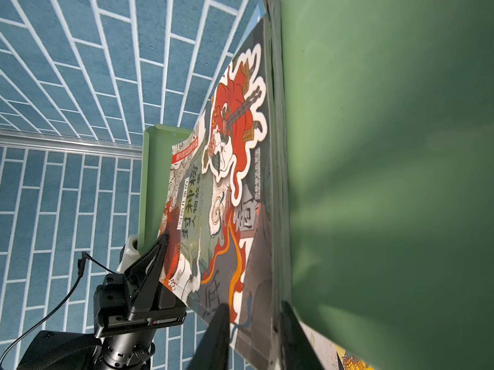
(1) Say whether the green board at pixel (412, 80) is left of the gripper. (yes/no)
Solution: no
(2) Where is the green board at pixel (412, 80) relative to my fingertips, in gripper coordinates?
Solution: right by 5.0 cm, then up by 8.8 cm, then forward by 0.8 cm
